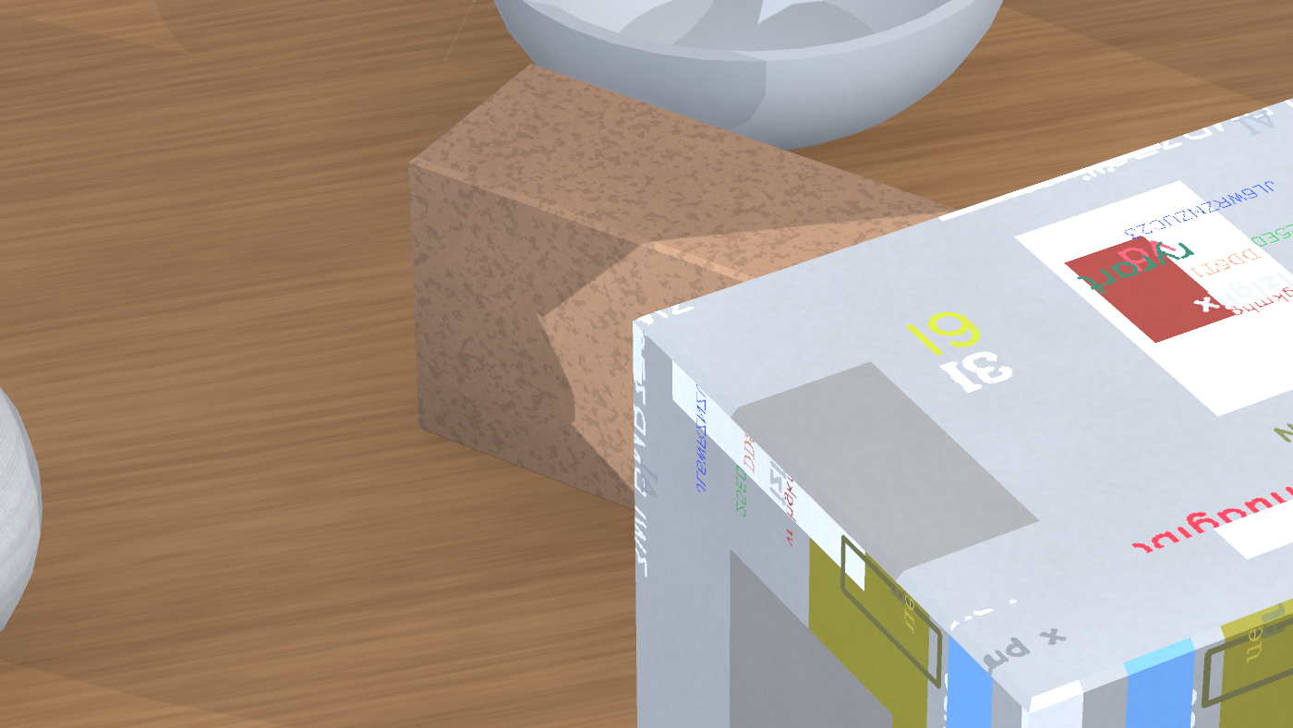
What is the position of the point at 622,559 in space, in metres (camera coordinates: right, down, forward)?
(-0.003, 0.029, 0.800)

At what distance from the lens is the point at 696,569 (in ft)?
1.62

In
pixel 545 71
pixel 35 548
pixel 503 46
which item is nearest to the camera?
pixel 35 548

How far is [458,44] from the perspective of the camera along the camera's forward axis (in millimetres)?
916

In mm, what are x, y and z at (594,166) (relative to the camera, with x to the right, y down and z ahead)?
(-8, -29, 795)

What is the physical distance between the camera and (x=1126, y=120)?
2.938ft

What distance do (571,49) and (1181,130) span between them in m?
0.10

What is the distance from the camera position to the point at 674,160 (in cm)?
79.7

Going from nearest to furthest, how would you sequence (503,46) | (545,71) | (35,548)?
(35,548) → (545,71) → (503,46)

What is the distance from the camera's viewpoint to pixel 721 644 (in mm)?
496

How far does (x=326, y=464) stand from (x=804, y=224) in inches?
3.43

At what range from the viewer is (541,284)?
2.610 feet

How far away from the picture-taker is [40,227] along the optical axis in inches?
34.34

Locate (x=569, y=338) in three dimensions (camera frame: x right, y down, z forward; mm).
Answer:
(-11, -4, 798)

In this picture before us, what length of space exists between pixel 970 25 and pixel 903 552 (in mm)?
413

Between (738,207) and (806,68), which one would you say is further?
(806,68)

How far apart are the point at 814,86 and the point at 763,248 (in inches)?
3.27

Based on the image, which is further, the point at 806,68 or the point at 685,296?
the point at 806,68

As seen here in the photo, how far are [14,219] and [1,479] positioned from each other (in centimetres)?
13.0

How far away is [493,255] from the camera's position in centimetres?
79.8

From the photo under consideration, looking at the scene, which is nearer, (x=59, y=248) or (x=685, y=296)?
(x=685, y=296)

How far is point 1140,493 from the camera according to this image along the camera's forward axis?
46.8 cm
